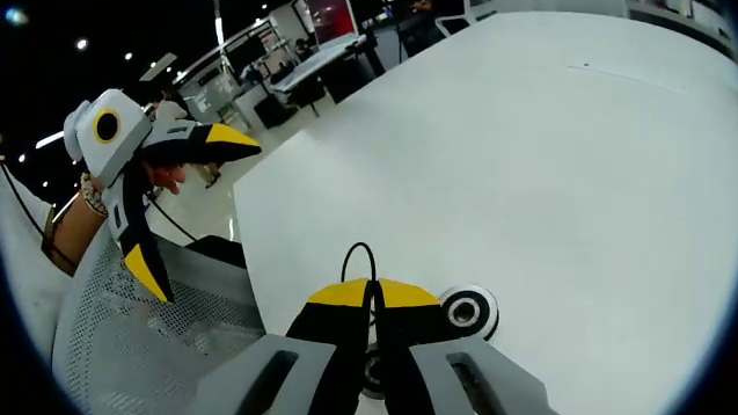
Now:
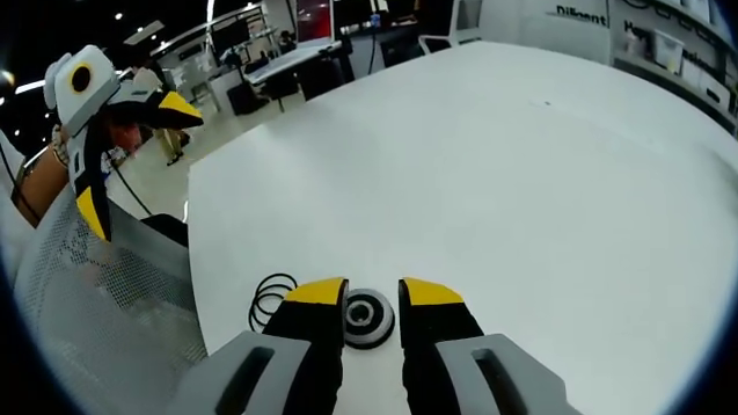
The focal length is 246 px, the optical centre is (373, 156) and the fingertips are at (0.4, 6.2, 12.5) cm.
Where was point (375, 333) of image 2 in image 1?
[483, 332]
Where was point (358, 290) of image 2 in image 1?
[459, 286]
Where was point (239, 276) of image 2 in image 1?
[300, 287]
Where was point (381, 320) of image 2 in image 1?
[487, 318]
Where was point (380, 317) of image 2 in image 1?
[486, 314]
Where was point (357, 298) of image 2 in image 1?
[460, 295]
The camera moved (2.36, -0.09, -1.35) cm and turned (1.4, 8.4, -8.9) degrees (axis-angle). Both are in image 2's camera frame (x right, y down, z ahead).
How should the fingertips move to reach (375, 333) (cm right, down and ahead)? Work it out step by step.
Match in image 1: (483, 332)
Lens distortion: too large to triangulate
Estimated depth ≈ 12.9 cm
Right of the camera ≈ 0.1 cm
Down from the camera ≈ 11.4 cm
Offset = (right, down, depth) − fingertips = (0.1, 11.4, 12.9) − (0.4, 6.2, 12.5) = (-0.3, 5.2, 0.4) cm
If I closed now, would that point be between the fingertips? no
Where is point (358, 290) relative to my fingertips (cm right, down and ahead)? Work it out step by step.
Match in image 1: (459, 286)
Lens distortion: too large to triangulate
Estimated depth ≈ 15.6 cm
Right of the camera ≈ -1.1 cm
Down from the camera ≈ 9.5 cm
Offset = (right, down, depth) − fingertips = (-1.1, 9.5, 15.6) − (0.4, 6.2, 12.5) = (-1.5, 3.3, 3.1) cm
If I closed now, would that point be between the fingertips? no
